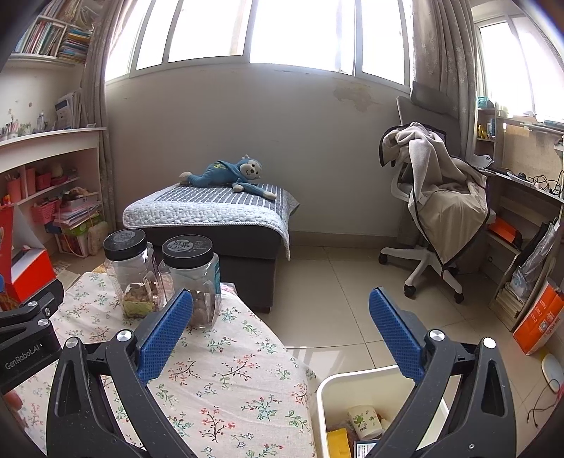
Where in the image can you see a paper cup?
[363,421]

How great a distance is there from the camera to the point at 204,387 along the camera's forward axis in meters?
0.252

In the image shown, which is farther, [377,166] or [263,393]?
[377,166]

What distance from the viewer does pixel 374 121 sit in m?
1.068

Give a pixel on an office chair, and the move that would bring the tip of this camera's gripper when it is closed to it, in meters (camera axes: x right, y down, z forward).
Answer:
[428, 110], offset (0.868, -0.751, 0.804)

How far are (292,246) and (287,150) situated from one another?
555 millimetres

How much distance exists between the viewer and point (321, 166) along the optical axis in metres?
1.165

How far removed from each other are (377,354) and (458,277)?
3.028 ft

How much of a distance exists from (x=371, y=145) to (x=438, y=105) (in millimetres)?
553

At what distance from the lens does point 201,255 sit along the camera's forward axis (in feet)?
1.070

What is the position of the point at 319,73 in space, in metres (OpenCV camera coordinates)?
(0.203, -0.863, 0.960)

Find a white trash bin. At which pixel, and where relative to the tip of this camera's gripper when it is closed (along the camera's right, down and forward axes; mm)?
(326, 388), offset (70, 216, 148)

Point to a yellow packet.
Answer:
[338,442]

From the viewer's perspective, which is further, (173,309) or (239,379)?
(239,379)

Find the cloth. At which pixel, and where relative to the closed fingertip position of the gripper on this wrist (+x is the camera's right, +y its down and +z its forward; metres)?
[226,373], offset (-0.090, 0.191, 0.153)

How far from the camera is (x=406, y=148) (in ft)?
2.810

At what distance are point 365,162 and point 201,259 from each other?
1124mm

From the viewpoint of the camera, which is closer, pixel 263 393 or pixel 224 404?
pixel 224 404

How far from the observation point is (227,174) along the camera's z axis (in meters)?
0.885

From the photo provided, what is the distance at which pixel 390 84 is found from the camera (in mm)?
974

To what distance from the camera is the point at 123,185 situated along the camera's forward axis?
110.9cm

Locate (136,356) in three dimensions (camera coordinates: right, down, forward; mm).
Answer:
(-57, 49, 60)
